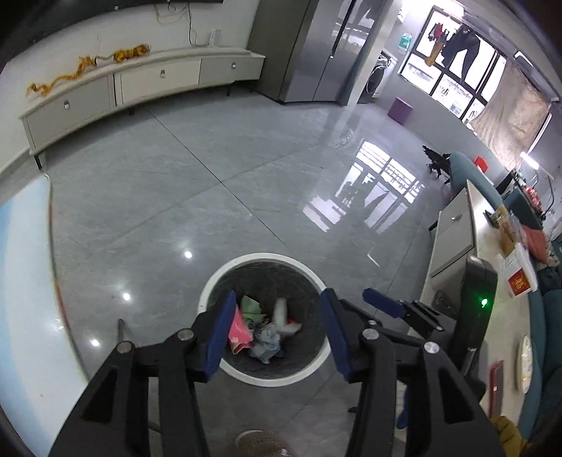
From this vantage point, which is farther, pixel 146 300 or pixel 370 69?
pixel 370 69

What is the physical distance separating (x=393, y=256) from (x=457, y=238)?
0.322 metres

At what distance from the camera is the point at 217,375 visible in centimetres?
47.2

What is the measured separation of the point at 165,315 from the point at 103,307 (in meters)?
0.216

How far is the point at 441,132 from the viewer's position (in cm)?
233.9

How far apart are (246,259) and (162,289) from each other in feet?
1.146

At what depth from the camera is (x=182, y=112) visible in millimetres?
1147

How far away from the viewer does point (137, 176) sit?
0.771 meters

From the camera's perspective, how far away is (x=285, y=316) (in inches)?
19.22

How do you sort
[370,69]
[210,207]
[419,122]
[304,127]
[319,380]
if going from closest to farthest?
1. [319,380]
2. [210,207]
3. [304,127]
4. [370,69]
5. [419,122]

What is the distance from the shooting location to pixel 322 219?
0.889 meters

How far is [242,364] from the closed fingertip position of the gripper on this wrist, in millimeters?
303

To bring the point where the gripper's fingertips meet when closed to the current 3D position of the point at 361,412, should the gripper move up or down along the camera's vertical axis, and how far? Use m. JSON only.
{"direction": "down", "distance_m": 0.019}

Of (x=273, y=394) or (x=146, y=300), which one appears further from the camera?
(x=146, y=300)

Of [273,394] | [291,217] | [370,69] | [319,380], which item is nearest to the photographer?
[273,394]

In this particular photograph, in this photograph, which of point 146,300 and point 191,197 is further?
point 191,197

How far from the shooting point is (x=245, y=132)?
3.765 feet

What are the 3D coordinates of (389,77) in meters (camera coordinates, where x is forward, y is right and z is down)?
(2.358, 1.756, -2.500)

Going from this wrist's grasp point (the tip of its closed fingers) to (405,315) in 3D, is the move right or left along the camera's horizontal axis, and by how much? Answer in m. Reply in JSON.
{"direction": "right", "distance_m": 0.140}

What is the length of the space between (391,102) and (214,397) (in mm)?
3938

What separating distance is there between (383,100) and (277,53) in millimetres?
2385

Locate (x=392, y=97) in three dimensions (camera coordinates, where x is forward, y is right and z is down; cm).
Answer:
(256.7, 183.5, -222.9)

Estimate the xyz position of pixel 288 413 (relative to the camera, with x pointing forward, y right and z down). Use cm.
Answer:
(44.7, 2.9, 48.7)

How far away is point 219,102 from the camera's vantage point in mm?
1331

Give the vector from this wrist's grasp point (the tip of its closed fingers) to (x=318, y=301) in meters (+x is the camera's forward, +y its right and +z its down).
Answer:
(0.276, 0.079, 0.092)

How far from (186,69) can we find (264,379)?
1613 mm

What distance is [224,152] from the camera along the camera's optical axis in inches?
38.89
